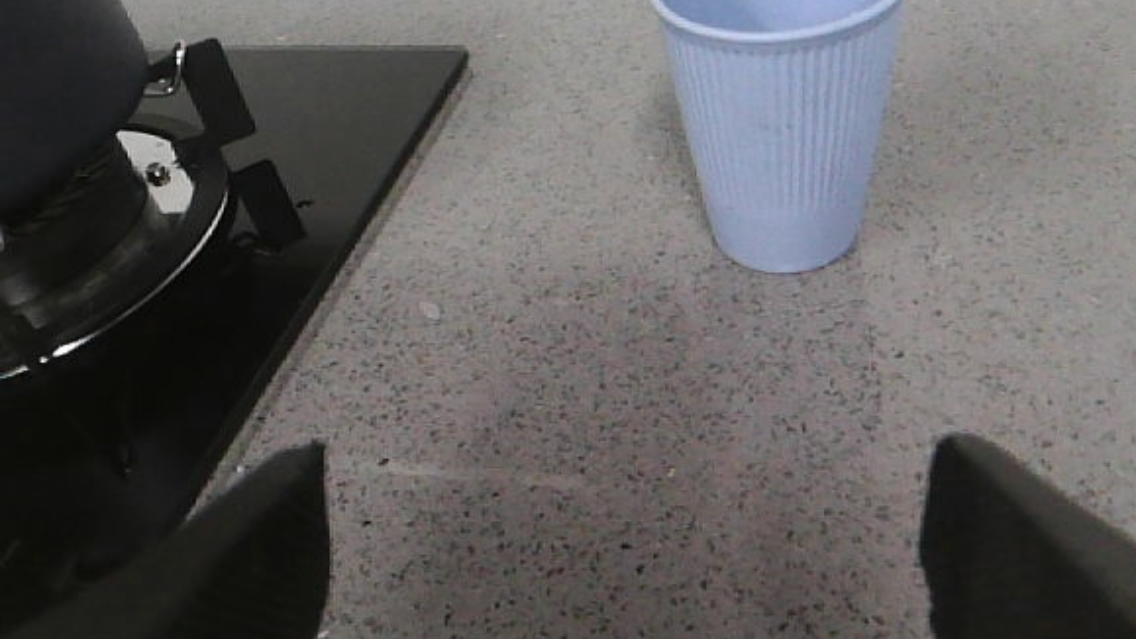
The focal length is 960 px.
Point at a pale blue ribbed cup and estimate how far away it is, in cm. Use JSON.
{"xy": [777, 10], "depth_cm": 34.5}
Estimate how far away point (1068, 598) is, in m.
0.087
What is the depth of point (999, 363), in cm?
31.1
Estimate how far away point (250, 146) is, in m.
0.459
